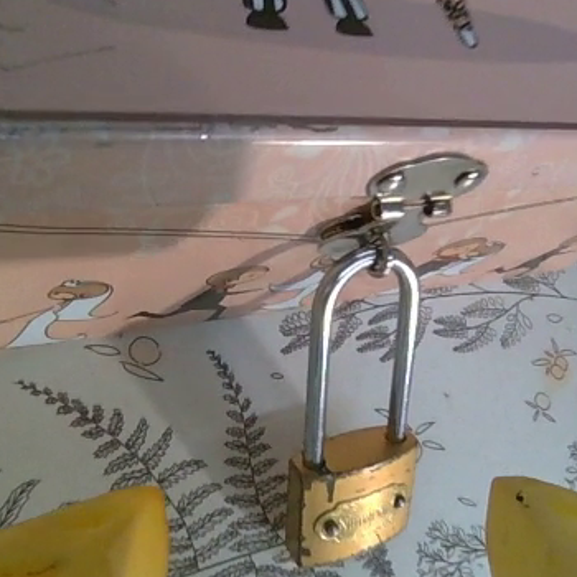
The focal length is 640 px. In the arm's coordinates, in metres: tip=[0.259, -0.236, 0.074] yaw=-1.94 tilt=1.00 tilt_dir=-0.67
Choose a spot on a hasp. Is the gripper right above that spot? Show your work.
Hasp: at (422, 187)
Where the gripper would land: (213, 547)
Error right in the image ≈ 0.011 m
Error up in the image ≈ 0.052 m
Image right, in the arm's axes = (cos(yaw), sin(yaw)) = (cos(-1.94), sin(-1.94)) = (-0.361, -0.933)
Image up, in the arm's axes = (-sin(yaw), cos(yaw)) = (0.933, -0.361)
Move = error right × image right + error up × image up = 0.011 × (-0.361, -0.933) + 0.052 × (0.933, -0.361) = (0.045, -0.029) m
Target = tip + move = (0.259, -0.236) + (0.045, -0.029) = (0.304, -0.265) m
Distance to move = √(0.045² + (-0.029)²) = 0.054 m
Lined up (within 0.02 m)? 0.054 ≥ 0.02, so no
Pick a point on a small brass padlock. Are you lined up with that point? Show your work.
Small brass padlock: at (355, 497)
Where the gripper would land: (213, 547)
Error right in the image ≈ 0.024 m
Error up in the image ≈ 0.009 m
Image right, in the arm's axes = (cos(yaw), sin(yaw)) = (cos(-1.94), sin(-1.94)) = (-0.361, -0.933)
Image up, in the arm's axes = (-sin(yaw), cos(yaw)) = (0.933, -0.361)
Move = error right × image right + error up × image up = 0.024 × (-0.361, -0.933) + 0.009 × (0.933, -0.361) = (0.000, -0.026) m
Target = tip + move = (0.259, -0.236) + (0.000, -0.026) = (0.259, -0.262) m
Distance to move = √(0.000² + (-0.026)²) = 0.026 m
Lined up (within 0.02 m)? 0.026 ≥ 0.02, so no
